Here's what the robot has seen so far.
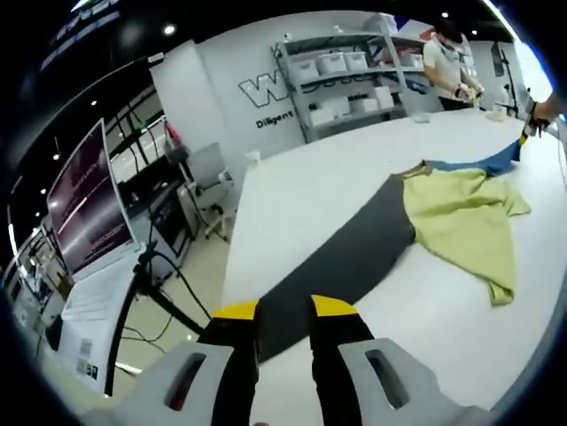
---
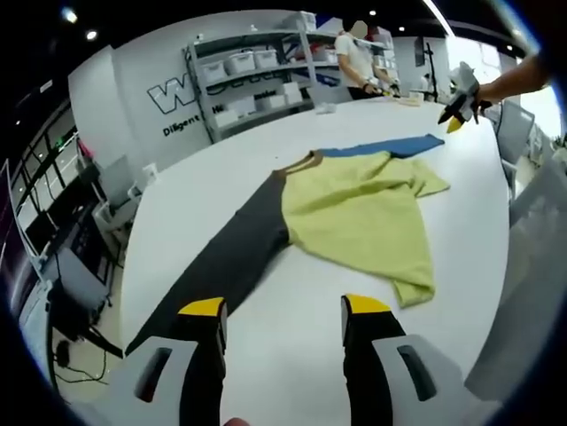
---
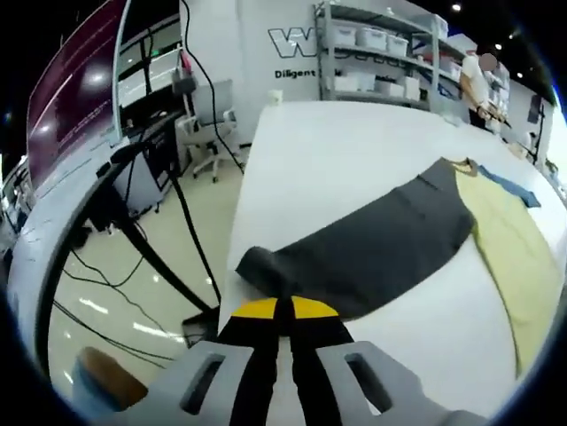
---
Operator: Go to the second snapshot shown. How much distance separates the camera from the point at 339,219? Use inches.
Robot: 10.6 inches
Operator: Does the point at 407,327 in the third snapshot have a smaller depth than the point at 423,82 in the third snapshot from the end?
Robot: yes
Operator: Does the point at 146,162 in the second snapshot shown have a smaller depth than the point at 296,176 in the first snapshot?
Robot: no
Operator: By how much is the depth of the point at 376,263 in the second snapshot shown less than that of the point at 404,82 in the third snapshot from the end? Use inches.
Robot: 59.4 inches
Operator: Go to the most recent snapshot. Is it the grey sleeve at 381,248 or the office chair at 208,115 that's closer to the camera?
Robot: the grey sleeve
